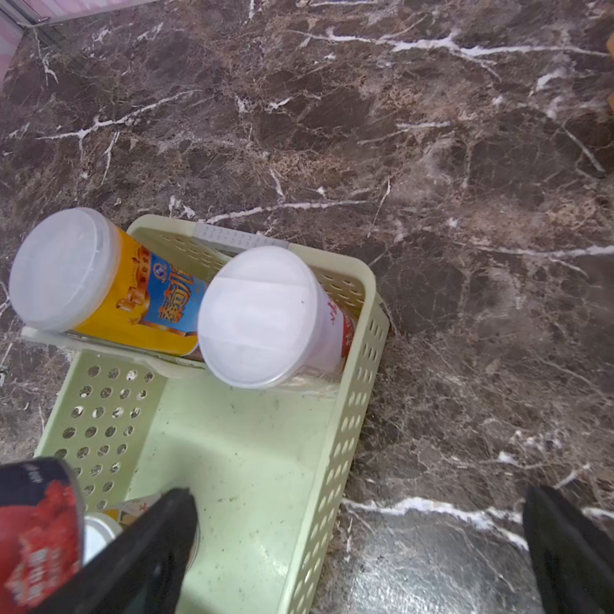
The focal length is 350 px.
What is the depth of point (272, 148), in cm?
35.4
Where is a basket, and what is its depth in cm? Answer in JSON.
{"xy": [150, 427], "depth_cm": 31.3}
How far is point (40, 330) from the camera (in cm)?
18.4
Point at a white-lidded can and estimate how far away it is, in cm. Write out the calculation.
Location: (277, 332)
Opposite edges: (264, 246), (284, 384)
Size in pixels = sqrt((284 - 264)^2 + (384 - 246)^2) = 139 px
Actual size: about 6.5 cm
Distance from the camera = focal length * actual size / size in pixels = 350 * 6.5 / 139 = 16.4 cm
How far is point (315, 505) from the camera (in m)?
0.18
